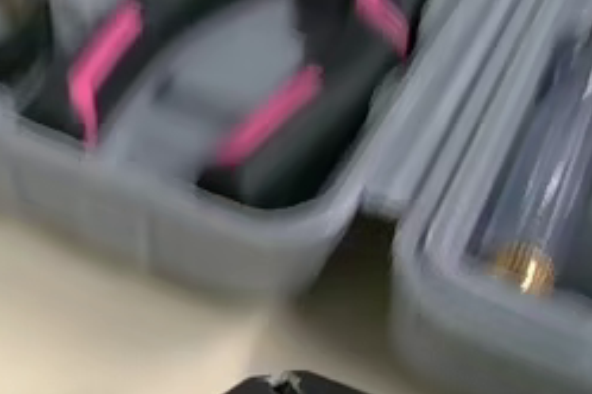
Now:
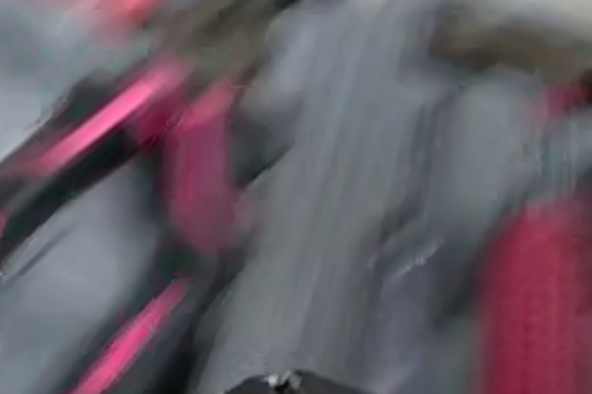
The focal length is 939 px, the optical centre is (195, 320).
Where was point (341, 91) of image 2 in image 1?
out of view
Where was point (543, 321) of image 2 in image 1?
out of view
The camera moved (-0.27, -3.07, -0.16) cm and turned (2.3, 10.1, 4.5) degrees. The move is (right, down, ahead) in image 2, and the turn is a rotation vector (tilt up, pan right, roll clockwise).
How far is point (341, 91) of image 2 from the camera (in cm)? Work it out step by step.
Same point in image 1: out of view, so can't triangulate
Estimated depth ≈ 21.4 cm
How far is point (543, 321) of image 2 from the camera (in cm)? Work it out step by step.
Same point in image 1: out of view, so can't triangulate
Estimated depth ≈ 17.7 cm
